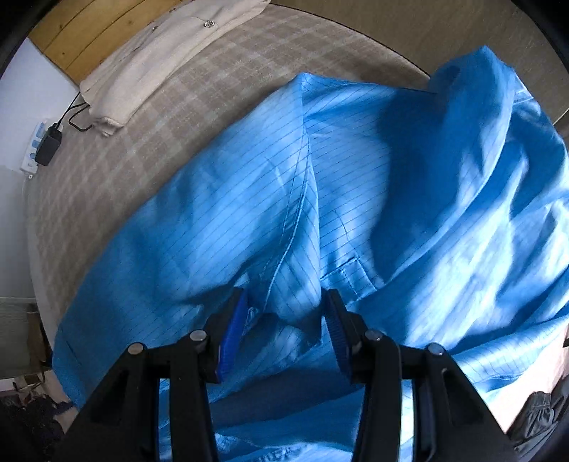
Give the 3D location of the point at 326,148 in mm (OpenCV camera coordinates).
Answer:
(24, -51, 119)

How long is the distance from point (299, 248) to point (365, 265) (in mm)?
36

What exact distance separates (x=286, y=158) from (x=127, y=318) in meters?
0.14

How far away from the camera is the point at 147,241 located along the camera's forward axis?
11.2 centimetres

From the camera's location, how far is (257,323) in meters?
0.11

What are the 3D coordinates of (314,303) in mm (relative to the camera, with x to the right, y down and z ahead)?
(14, 31, 99)

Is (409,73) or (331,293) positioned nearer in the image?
(331,293)

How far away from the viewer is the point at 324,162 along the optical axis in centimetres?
11.6

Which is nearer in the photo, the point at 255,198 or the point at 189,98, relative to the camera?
the point at 255,198

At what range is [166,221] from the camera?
11.1 cm

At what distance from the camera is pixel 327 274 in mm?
107

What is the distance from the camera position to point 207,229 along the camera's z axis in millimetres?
105

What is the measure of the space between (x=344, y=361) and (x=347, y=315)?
0.02 metres

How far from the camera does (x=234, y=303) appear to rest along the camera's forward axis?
0.310 ft

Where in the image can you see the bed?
(117, 171)

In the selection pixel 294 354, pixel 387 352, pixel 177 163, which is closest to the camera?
pixel 387 352

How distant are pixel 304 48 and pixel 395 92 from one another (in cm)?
10.5

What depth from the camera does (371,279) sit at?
0.339 feet

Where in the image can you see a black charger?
[48,146]

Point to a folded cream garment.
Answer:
[171, 57]

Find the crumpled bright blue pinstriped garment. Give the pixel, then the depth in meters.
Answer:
(373,199), 0.110 meters
